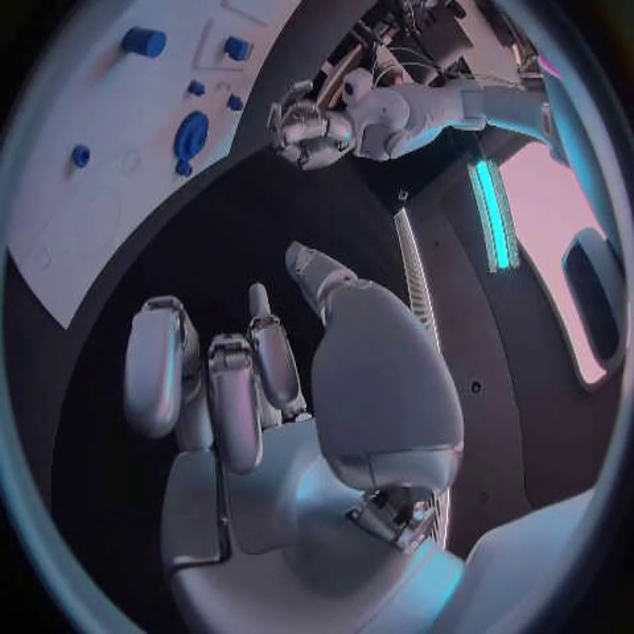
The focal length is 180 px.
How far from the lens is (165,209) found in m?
0.22

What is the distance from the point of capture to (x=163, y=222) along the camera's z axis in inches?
9.14

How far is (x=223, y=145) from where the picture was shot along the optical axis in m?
0.27

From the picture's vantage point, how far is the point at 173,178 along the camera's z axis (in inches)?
7.43

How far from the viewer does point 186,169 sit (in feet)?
0.62
